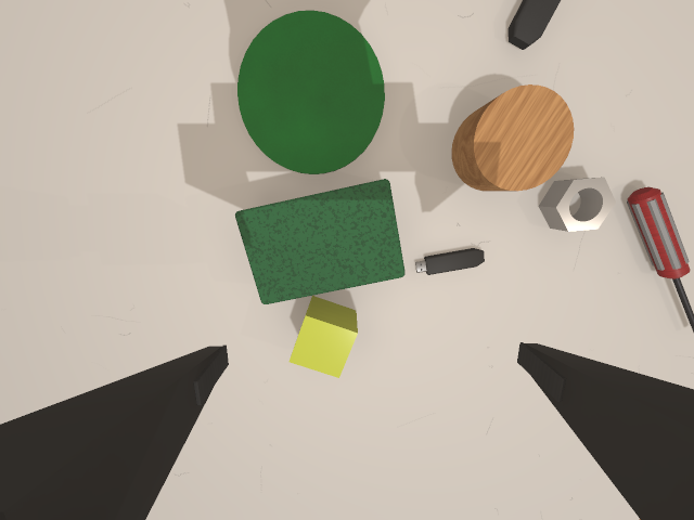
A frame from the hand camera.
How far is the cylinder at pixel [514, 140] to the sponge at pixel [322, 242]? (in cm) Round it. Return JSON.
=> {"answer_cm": 12}
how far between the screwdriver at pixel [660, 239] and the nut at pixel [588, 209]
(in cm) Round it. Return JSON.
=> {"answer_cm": 5}
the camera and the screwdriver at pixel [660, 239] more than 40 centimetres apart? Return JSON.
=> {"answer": false}
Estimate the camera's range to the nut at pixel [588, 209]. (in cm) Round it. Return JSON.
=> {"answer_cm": 18}
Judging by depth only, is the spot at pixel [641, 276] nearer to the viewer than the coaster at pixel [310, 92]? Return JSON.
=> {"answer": false}
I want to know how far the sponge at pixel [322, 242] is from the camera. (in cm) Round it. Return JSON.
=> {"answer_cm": 16}
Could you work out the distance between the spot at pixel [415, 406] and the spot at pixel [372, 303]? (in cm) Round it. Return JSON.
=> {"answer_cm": 10}
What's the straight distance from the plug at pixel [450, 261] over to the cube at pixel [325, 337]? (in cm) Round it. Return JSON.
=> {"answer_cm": 10}
